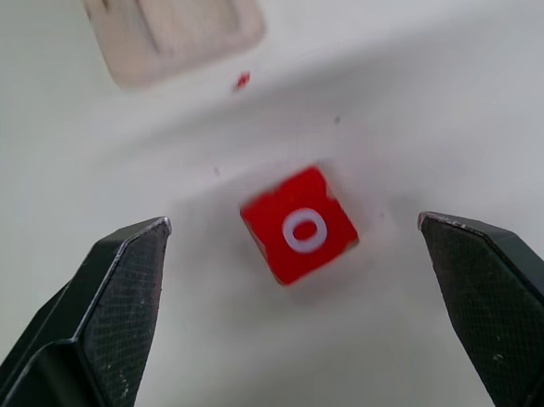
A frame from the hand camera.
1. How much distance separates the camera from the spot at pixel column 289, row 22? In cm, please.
15.3 cm
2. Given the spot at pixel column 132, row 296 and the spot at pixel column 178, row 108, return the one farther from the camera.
the spot at pixel column 178, row 108
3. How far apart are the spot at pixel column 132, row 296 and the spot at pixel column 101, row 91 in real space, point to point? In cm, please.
9.8 cm
